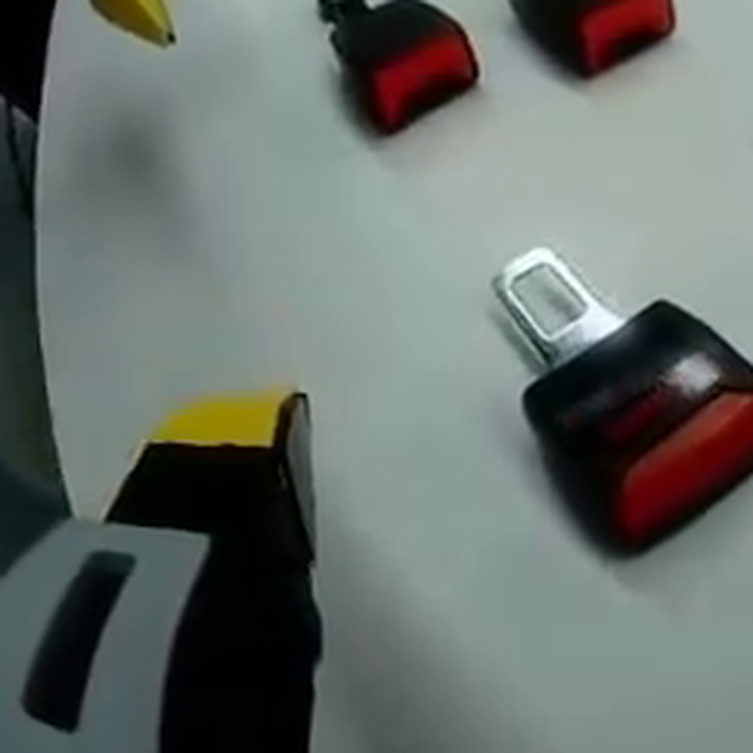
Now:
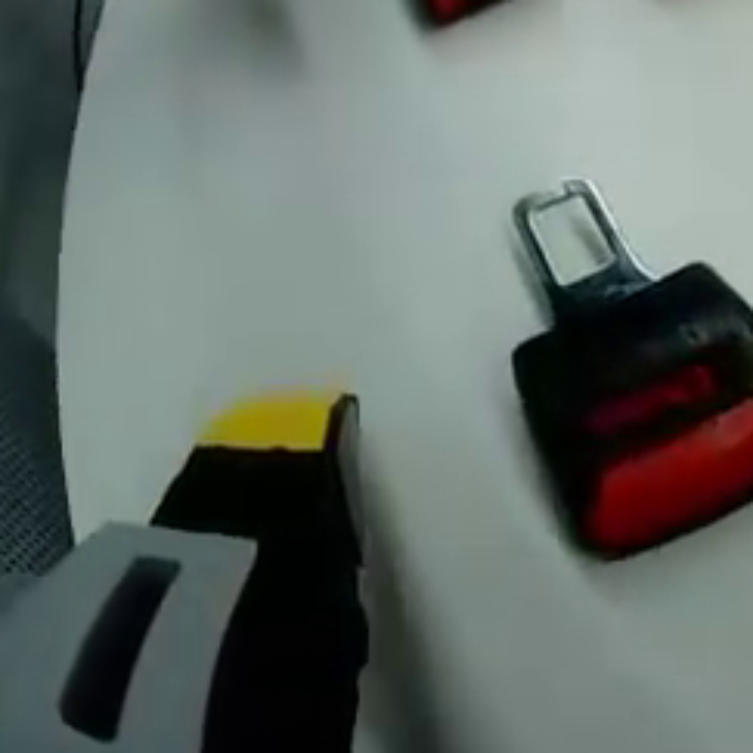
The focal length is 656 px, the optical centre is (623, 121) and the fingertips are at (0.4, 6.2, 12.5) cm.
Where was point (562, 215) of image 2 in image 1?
[535, 282]
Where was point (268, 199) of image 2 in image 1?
[256, 304]
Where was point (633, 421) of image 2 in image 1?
[636, 428]
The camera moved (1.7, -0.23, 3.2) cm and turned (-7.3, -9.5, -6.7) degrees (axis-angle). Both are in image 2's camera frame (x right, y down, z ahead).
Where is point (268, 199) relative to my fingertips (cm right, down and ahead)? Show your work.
In image 1: (256, 304)
Lens distortion: too large to triangulate
Estimated depth ≈ 19.7 cm
Right of the camera ≈ -12.0 cm
Down from the camera ≈ 2.7 cm
From the fingertips = (right, down, depth) - fingertips = (-12.0, 2.7, 19.7) - (0.4, 6.2, 12.5) = (-12.4, -3.5, 7.2) cm
Is that point where the fingertips would close? no
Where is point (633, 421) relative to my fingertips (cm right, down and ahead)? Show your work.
In image 1: (636, 428)
Lens distortion: significant, but it mostly cancels in the depth
With the camera's turn undone = (636, 428) rotated by (7.3, 9.5, 6.7) degrees = (713, 340)
Shift in y = 340 - 421 = -81 px
Pixels from centre = 340 - 121 = 219 px
Depth = (focal length × move down - pixels from centre × move ahead) / shift = (656 × (-0.23) - 219 × 3.2) / (-81) = (-150.88 - 700.8) / (-81) = -851.68 / (-81) = 10.5 cm
Right of the camera ≈ 0.2 cm
Down from the camera ≈ 5.2 cm
From the fingertips = (right, down, depth) - fingertips = (0.2, 5.2, 10.5) - (0.4, 6.2, 12.5) = (-0.2, -1.0, -2.0) cm
Is that point where the fingertips would close? yes
